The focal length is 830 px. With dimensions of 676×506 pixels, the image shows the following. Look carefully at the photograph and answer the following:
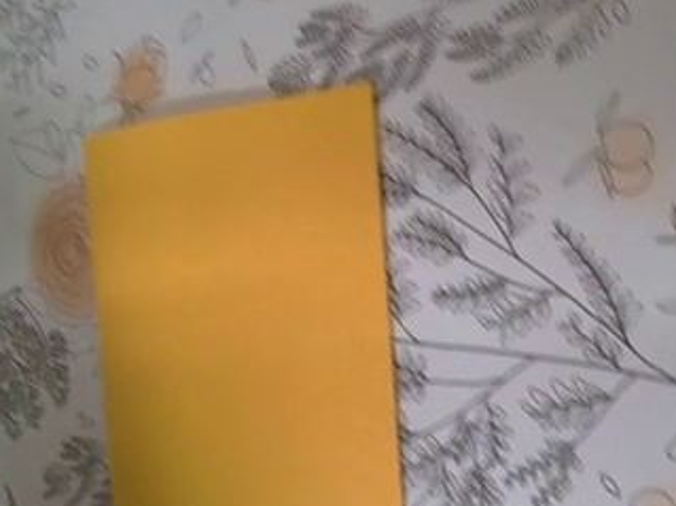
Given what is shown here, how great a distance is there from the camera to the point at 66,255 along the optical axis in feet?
0.814

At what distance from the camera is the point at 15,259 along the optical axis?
26.2 centimetres

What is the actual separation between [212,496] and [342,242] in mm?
78

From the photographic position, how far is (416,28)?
17.9cm

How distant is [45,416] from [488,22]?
0.580ft

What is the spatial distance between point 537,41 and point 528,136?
1.9cm

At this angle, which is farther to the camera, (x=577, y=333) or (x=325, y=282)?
(x=325, y=282)

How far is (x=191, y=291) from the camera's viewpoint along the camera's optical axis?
8.63 inches

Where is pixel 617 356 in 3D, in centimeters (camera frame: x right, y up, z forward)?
(5.4, -2.0, 15.5)

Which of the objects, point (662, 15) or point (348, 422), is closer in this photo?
point (662, 15)

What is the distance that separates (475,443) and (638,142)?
70 millimetres

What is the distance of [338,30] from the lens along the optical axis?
0.626ft

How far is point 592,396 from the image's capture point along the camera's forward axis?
158 millimetres

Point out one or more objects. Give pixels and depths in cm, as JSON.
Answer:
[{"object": "paper", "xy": [255, 437], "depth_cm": 20.8}]

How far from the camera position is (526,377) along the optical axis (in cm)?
16.6

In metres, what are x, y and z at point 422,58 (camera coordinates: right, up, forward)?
(0.018, 0.042, 0.178)

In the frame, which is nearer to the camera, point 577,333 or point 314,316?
point 577,333

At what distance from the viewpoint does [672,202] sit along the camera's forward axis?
14.9 centimetres
